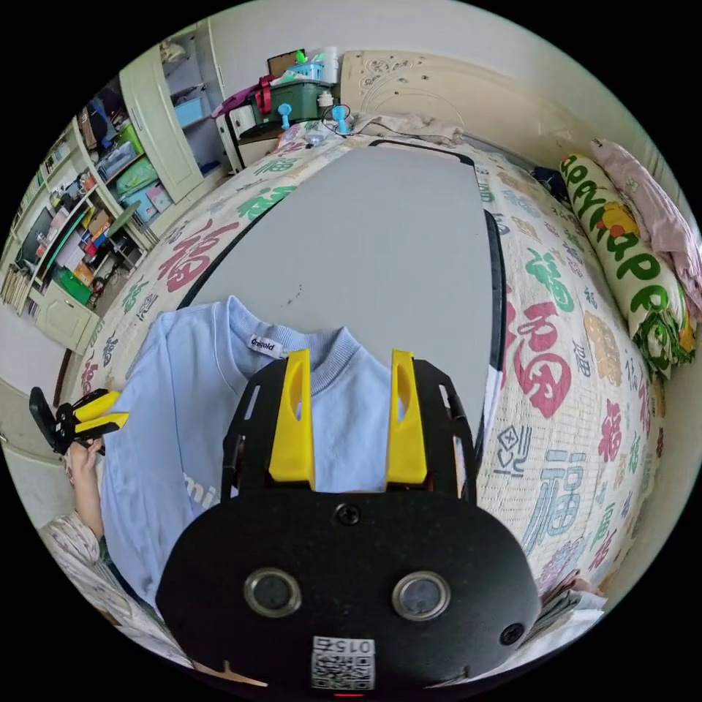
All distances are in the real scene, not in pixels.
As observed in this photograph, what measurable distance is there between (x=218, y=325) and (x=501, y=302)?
473 millimetres

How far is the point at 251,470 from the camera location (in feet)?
0.199

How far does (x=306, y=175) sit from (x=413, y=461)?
76.2 cm

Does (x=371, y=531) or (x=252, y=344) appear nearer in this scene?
(x=371, y=531)

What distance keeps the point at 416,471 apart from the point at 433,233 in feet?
1.462

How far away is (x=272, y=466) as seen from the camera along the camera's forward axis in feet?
0.204

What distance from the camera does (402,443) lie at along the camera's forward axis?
0.069 meters

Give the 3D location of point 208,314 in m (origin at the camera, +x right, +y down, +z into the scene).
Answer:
(-0.209, -0.067, 0.269)

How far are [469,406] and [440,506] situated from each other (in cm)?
23.5

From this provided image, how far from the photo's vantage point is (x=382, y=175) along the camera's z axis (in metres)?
0.475

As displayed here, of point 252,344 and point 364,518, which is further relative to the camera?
point 252,344

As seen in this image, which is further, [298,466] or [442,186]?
[442,186]

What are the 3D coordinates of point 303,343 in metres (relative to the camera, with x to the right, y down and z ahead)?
(-0.054, -0.019, 0.263)

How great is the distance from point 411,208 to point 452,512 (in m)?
0.543

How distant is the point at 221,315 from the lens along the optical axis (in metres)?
0.264

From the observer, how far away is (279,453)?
66 millimetres

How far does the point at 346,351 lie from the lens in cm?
24.2

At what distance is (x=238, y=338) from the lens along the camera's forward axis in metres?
0.263

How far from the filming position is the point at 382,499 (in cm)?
4.8

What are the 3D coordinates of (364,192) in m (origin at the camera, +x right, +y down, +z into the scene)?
(0.047, -0.418, 0.424)

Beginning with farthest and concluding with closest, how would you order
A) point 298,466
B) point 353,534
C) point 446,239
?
point 446,239, point 298,466, point 353,534

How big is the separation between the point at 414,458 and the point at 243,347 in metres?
0.257

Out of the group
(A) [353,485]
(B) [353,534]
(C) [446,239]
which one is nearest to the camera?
(B) [353,534]
